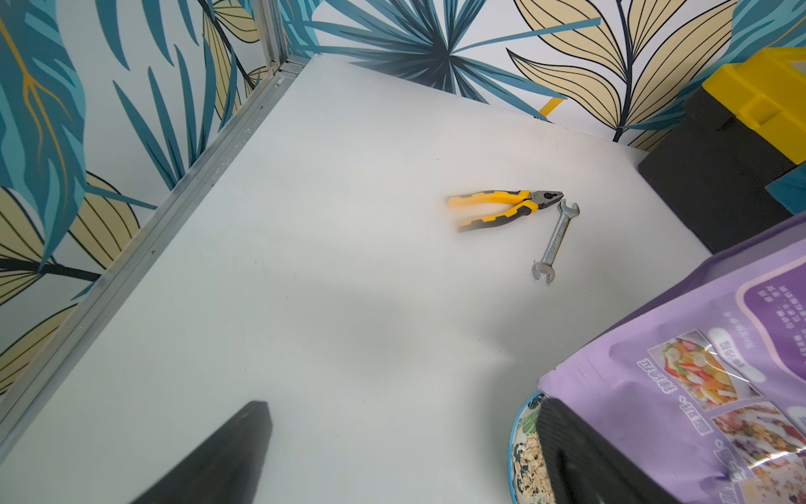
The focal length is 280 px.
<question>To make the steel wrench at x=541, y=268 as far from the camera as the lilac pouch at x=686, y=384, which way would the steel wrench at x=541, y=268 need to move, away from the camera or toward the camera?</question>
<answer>toward the camera</answer>
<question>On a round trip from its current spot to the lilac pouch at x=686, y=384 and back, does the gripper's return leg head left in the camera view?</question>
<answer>yes</answer>
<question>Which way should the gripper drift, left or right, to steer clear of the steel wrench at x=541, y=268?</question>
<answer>left</answer>
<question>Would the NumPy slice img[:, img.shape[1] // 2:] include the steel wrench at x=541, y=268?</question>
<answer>yes</answer>
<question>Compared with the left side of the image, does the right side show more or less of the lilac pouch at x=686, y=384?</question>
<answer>more</answer>
